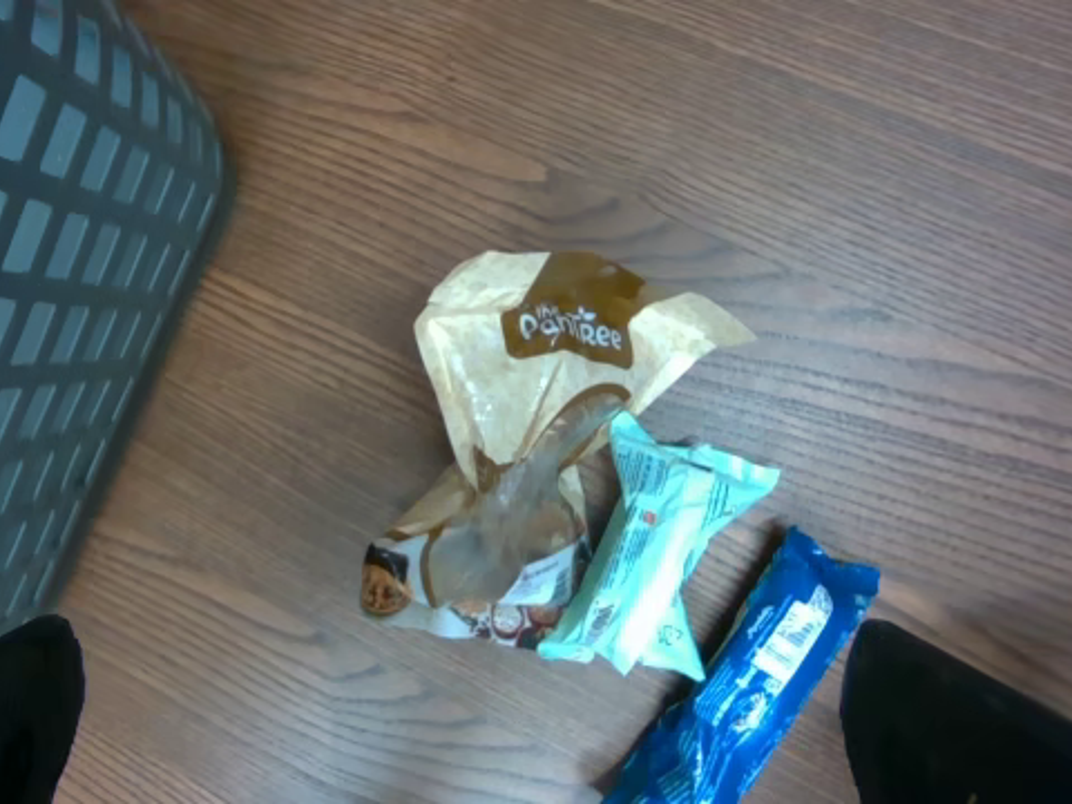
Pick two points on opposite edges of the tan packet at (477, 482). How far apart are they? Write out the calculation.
Physical span: about 18.7 cm
Edges: (384, 619), (624, 269)
Span in pixels = sqrt((624 - 384)^2 + (619 - 269)^2) = 424 px
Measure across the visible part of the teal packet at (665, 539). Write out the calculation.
Physical span: about 11.1 cm
Edges: (623, 671), (695, 448)
Span in pixels = sqrt((695 - 623)^2 + (671 - 448)^2) = 234 px
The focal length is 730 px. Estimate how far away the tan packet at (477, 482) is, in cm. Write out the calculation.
Distance from the camera = focal length * physical span / span in pixels = 730 * 18.7 / 424 = 32.2 cm
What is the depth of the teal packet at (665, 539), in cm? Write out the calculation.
Distance from the camera = focal length * physical span / span in pixels = 730 * 11.1 / 234 = 34.6 cm
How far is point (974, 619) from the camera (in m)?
0.356
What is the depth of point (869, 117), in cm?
35.7
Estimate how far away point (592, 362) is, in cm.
31.9
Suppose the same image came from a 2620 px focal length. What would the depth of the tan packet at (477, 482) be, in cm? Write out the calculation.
Distance from the camera = focal length * physical span / span in pixels = 2620 * 18.7 / 424 = 115.6 cm
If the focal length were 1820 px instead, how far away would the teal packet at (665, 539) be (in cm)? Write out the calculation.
Distance from the camera = focal length * physical span / span in pixels = 1820 * 11.1 / 234 = 86.3 cm
